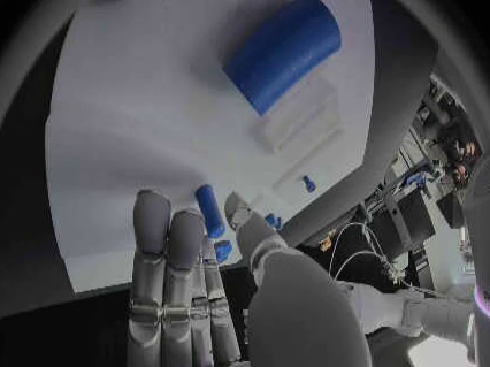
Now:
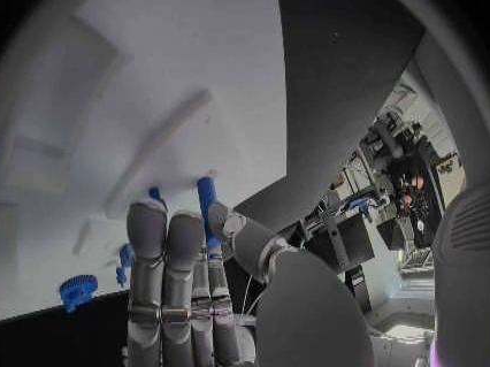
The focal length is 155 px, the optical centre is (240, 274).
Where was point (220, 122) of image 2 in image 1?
[340, 140]
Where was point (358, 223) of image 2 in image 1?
[417, 200]
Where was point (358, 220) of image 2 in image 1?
[417, 196]
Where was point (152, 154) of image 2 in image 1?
[311, 156]
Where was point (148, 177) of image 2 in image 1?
[304, 168]
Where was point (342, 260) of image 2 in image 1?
[404, 239]
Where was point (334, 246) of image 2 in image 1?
[395, 225]
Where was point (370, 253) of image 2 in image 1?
[431, 232]
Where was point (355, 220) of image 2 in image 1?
[414, 196]
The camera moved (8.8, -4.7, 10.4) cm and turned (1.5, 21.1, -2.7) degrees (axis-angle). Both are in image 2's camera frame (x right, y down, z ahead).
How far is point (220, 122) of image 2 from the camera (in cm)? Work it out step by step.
In image 1: (340, 140)
Lens distortion: too large to triangulate
Depth by eye ~ 8.7 cm
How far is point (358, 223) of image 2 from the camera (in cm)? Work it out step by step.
In image 1: (417, 200)
Lens distortion: too large to triangulate
Depth by eye ~ 89.3 cm
